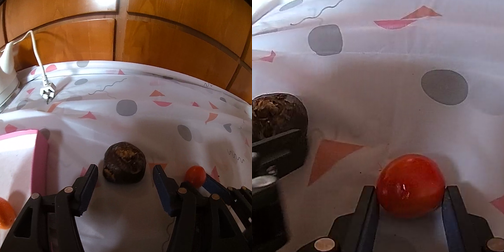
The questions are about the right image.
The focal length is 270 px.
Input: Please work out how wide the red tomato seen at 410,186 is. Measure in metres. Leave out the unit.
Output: 0.029
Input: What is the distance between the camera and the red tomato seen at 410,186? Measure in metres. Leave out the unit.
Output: 0.109
